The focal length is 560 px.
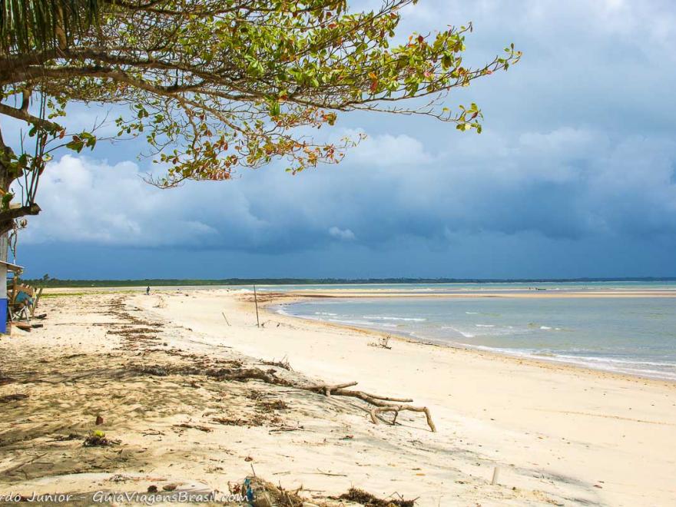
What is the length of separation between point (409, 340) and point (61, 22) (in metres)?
17.8

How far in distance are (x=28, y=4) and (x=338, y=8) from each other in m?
3.40

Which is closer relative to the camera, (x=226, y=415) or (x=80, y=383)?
(x=226, y=415)

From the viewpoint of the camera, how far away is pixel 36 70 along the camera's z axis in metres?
7.17

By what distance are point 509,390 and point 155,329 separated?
11.6 metres

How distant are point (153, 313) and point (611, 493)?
955 inches

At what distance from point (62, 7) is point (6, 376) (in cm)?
576

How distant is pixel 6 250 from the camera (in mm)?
18008

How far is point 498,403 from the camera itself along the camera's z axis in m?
9.85

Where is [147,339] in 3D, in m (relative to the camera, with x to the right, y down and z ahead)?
(-4.97, 2.26, 14.45)

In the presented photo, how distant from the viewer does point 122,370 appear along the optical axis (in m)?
8.89

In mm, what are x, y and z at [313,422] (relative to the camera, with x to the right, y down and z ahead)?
(-285, 1991, 6527)

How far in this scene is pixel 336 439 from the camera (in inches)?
231

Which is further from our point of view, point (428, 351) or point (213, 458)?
point (428, 351)

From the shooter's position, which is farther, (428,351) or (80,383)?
(428,351)

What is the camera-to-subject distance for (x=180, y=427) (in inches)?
227

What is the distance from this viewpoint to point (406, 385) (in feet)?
35.8

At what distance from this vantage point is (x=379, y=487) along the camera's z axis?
172 inches

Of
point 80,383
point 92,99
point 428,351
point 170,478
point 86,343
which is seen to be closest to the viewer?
point 170,478

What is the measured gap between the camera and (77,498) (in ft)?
11.8

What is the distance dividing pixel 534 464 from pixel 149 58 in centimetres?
680

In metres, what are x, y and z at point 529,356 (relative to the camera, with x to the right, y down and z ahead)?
(6.10, 3.29, 17.78)

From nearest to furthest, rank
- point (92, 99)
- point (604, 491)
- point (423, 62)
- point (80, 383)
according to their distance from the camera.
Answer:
1. point (604, 491)
2. point (423, 62)
3. point (80, 383)
4. point (92, 99)
